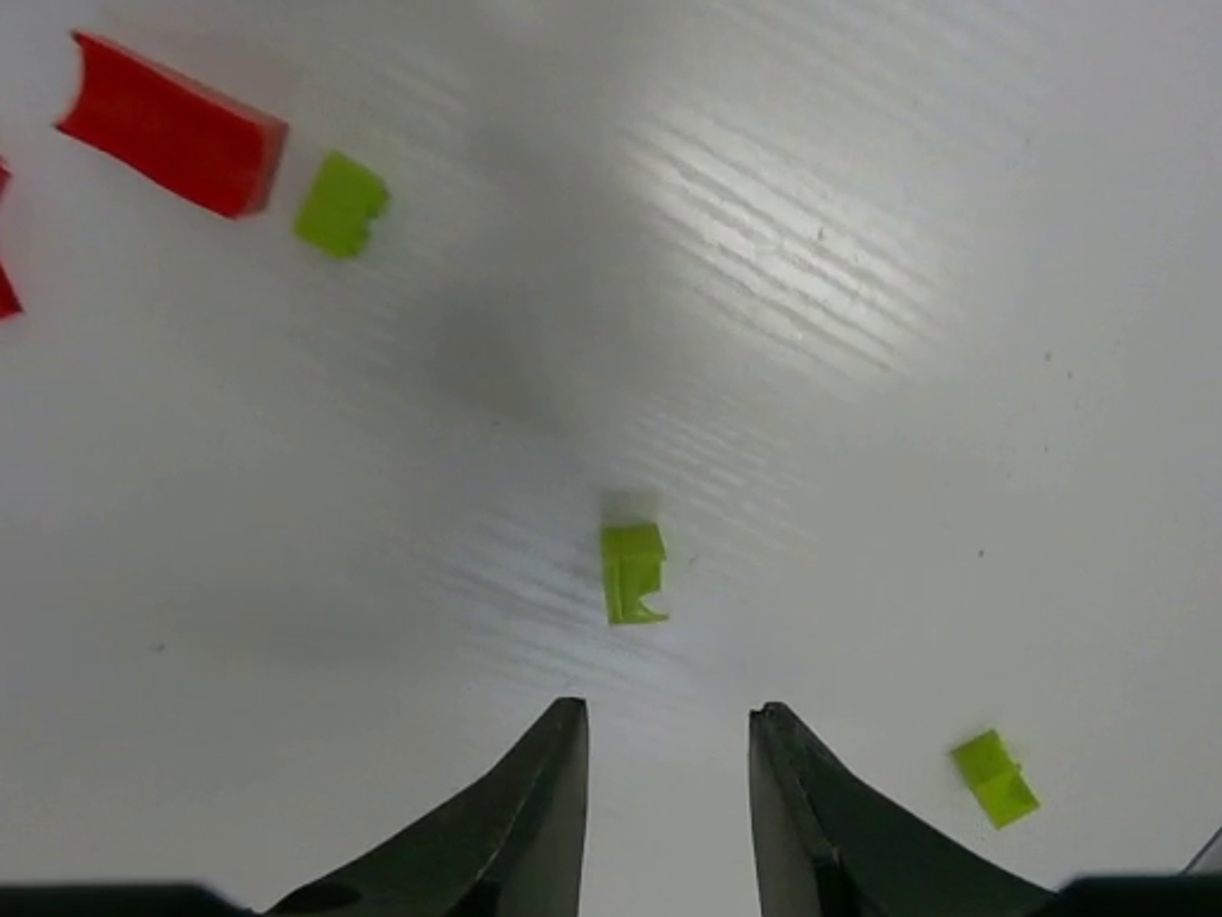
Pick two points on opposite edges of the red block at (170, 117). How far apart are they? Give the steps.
Real size ≈ 1.7 cm
Edge pixels: (144, 174), (188, 78)
Size in the image = √((188 - 144)² + (174 - 78)²) = 106 px
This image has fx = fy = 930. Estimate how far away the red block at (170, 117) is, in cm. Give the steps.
Distance = focal length · real size / size in the image = 930 · 1.7 / 106 = 14.9 cm
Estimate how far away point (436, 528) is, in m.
0.20
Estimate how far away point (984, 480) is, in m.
0.21
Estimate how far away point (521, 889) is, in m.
0.09
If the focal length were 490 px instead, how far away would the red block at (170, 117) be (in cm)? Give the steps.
Distance = focal length · real size / size in the image = 490 · 1.7 / 106 = 7.9 cm
